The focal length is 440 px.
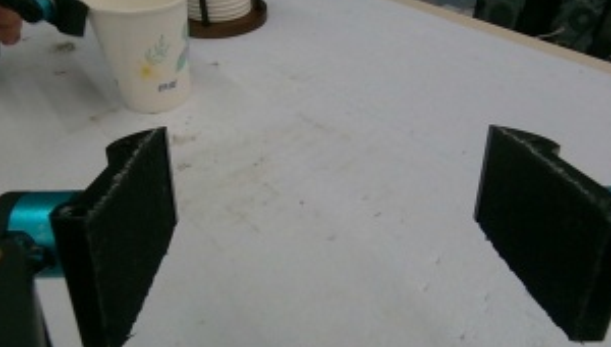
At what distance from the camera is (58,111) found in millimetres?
335

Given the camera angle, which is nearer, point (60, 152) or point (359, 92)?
point (60, 152)

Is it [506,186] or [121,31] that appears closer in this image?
[506,186]

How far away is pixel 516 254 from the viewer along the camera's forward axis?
9.7 cm

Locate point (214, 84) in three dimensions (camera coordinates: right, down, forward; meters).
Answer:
(-0.076, -0.074, 0.368)

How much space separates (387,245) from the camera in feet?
0.777

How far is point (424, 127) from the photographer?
32.3cm

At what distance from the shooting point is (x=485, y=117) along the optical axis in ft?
1.092

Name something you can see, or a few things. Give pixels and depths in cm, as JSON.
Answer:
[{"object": "cup", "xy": [145, 43], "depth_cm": 29.6}]

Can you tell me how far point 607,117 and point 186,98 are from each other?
31.8 centimetres

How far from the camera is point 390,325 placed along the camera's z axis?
20.1cm

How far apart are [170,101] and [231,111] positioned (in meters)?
0.047

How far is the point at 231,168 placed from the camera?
28.4 cm

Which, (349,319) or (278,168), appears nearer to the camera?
(349,319)

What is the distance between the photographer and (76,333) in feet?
0.640

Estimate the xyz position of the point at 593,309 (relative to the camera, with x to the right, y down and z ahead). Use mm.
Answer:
(49, 23, 77)

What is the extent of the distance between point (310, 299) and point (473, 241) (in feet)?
0.313

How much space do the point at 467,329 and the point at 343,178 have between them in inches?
4.50
